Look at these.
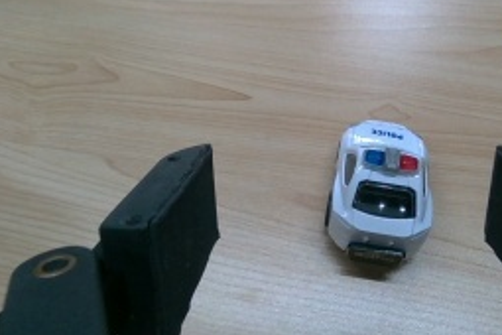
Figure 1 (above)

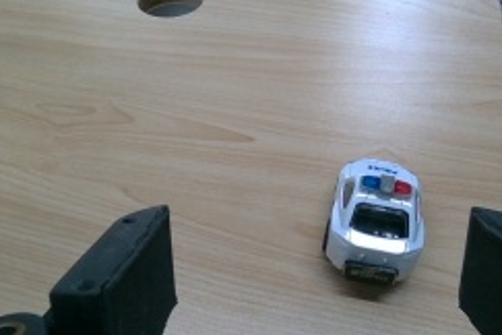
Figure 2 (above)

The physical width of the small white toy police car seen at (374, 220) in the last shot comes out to 1.5 inches.
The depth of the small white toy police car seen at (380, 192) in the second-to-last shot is 6.5 inches.
